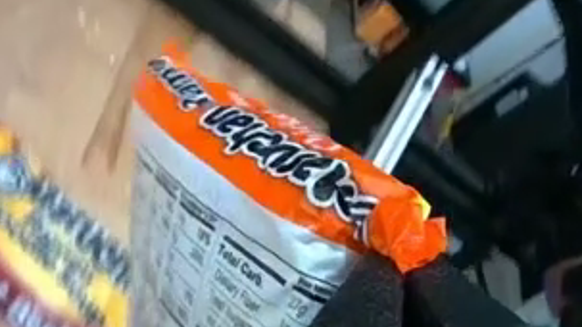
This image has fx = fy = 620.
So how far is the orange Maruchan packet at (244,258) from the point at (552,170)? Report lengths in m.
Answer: about 0.581 metres
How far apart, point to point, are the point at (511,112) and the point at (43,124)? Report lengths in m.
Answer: about 2.838 metres
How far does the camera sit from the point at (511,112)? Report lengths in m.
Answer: about 2.908 metres
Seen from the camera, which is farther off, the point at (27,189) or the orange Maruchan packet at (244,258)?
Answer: the point at (27,189)
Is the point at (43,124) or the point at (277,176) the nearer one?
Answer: the point at (277,176)
